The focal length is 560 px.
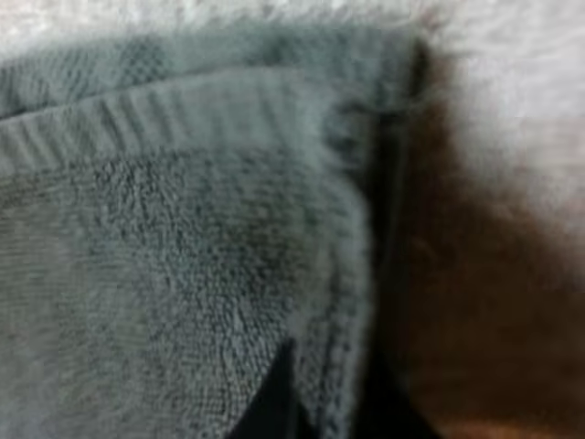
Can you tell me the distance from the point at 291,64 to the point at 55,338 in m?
0.126

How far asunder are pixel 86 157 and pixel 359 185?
3.31 inches

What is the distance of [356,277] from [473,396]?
0.037m

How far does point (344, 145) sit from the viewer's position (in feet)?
0.402

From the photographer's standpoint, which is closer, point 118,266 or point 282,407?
point 282,407

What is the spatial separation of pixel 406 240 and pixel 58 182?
0.109 m

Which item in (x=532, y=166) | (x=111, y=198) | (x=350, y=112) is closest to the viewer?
(x=532, y=166)

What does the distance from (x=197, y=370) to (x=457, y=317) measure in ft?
0.258

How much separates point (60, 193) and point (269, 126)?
0.077 m

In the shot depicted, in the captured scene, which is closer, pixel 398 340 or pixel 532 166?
pixel 532 166

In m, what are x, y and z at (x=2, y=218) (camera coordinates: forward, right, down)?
(0.181, -0.096, -0.003)

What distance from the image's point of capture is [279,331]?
14.8 centimetres

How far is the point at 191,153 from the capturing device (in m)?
0.145

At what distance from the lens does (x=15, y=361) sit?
0.193 m

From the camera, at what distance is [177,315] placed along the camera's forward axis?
16.5cm

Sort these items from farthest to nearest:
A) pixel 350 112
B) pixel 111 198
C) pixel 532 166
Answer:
1. pixel 111 198
2. pixel 350 112
3. pixel 532 166

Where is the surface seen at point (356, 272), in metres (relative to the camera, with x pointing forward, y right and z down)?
(0.128, 0.013, 0.010)

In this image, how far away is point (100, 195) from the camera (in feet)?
0.542

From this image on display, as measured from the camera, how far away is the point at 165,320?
167 millimetres

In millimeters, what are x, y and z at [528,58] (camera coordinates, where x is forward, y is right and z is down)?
(81, 33, -24)

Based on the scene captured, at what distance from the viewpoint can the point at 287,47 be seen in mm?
125

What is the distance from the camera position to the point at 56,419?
0.191 metres

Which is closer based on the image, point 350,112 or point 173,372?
point 350,112
